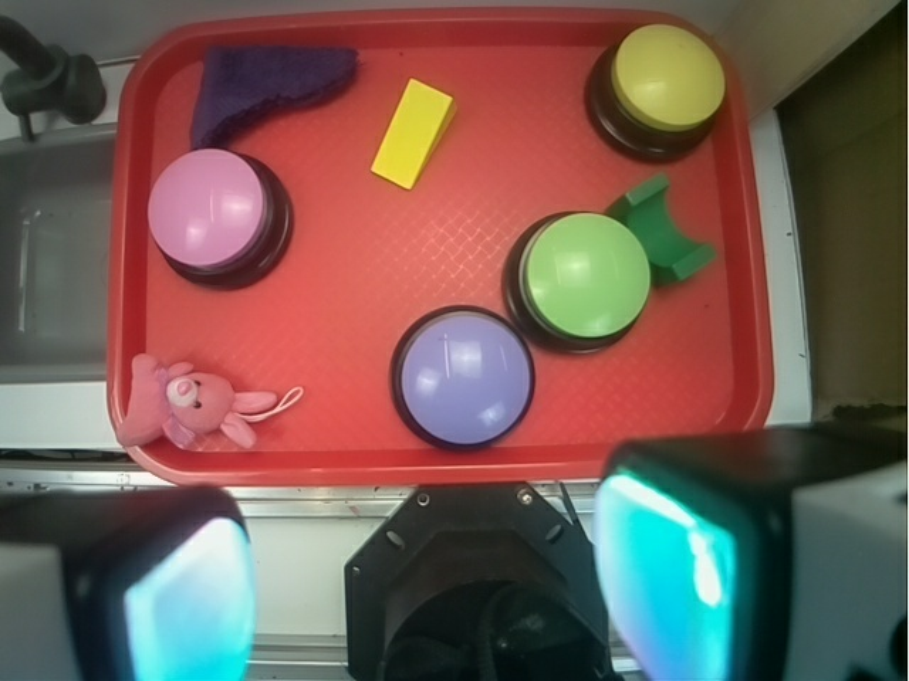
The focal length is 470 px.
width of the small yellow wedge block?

Around 0.031m, I'd say.

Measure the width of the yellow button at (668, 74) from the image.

My estimate is 0.070m.

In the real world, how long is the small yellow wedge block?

Best guess, 0.062m.

